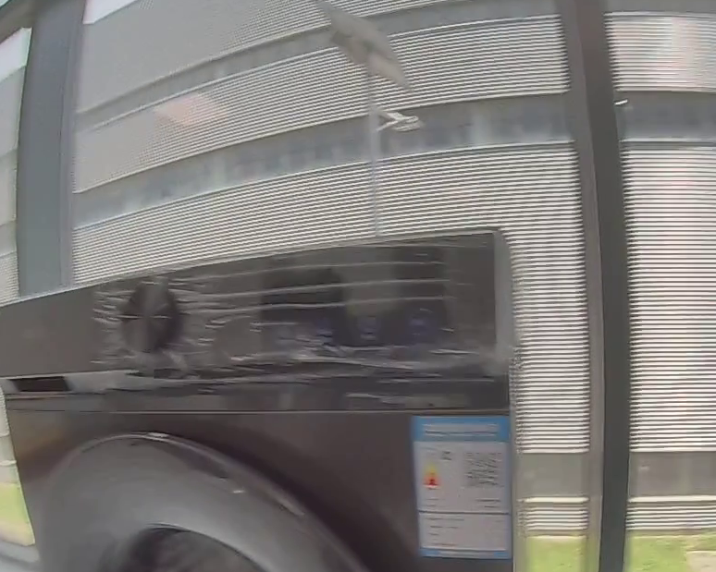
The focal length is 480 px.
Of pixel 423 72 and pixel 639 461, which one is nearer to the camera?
pixel 639 461

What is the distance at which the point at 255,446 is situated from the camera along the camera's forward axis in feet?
1.211

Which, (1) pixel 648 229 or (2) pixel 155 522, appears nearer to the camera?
(2) pixel 155 522

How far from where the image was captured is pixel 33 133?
1307 millimetres

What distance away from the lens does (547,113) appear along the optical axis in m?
0.933

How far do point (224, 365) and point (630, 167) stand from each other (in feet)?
2.815

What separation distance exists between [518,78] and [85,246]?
1.237 m

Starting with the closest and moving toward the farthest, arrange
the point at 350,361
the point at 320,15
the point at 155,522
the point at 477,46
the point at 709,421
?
the point at 350,361 < the point at 155,522 < the point at 709,421 < the point at 477,46 < the point at 320,15

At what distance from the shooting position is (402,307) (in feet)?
1.079

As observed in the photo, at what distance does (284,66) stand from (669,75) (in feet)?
2.757

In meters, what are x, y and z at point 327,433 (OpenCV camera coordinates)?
(-0.025, 0.108, 0.347)

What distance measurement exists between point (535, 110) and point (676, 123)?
284mm

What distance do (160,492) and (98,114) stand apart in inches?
53.30

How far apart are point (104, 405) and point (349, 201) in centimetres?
73.7

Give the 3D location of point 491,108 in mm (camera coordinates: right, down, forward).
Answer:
(264, -376, 971)

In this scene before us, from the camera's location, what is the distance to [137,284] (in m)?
0.426

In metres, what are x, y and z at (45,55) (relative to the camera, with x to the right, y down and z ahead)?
(-0.969, -0.743, 1.359)

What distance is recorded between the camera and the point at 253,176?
1.165 meters

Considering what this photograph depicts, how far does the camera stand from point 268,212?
45.12 inches

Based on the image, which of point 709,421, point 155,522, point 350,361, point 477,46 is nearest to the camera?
point 350,361

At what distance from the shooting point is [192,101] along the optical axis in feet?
4.066

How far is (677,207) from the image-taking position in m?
0.831

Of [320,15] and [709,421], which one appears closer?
[709,421]
